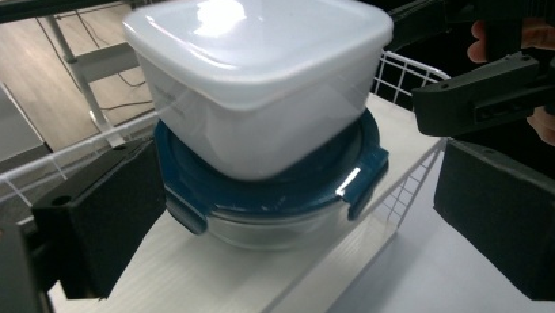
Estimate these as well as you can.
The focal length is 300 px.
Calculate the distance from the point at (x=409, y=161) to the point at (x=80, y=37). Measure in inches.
110.2 inches.
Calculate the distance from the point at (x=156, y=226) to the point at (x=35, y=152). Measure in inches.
63.3 inches.
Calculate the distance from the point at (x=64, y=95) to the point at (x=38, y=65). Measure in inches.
20.6 inches.
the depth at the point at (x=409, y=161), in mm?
267 millimetres.
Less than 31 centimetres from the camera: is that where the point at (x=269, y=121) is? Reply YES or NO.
YES.
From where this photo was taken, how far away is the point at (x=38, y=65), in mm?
2099 millimetres.
